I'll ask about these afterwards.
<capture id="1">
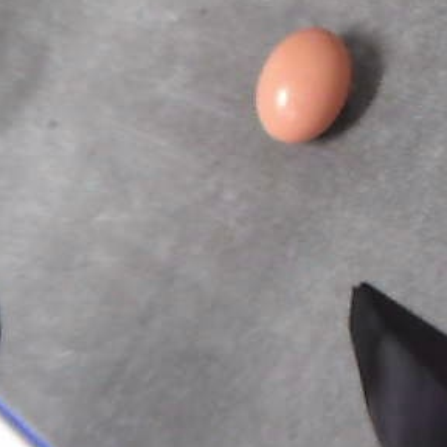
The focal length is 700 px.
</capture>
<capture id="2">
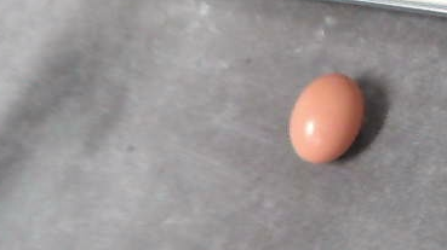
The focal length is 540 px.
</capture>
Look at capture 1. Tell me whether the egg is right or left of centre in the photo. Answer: Right.
